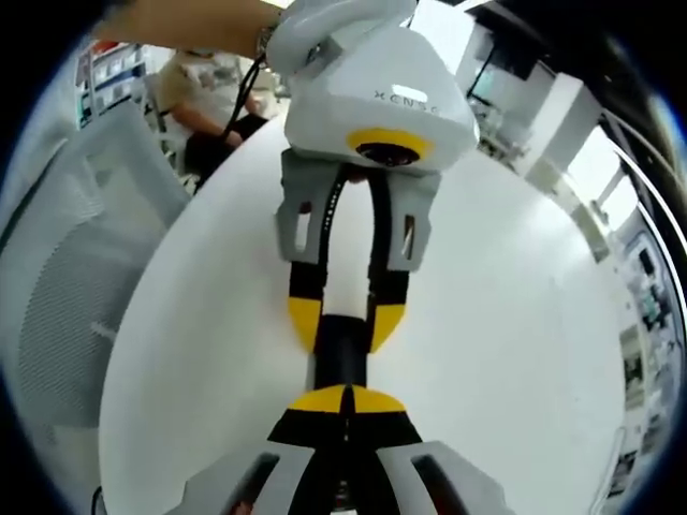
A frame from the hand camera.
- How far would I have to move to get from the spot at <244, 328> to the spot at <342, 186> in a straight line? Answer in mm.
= 130
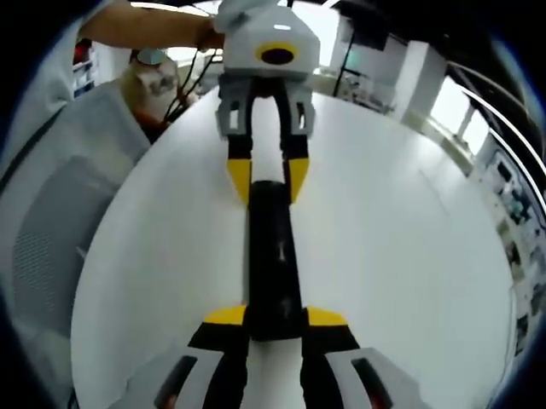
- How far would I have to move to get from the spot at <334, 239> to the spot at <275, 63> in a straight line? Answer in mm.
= 171
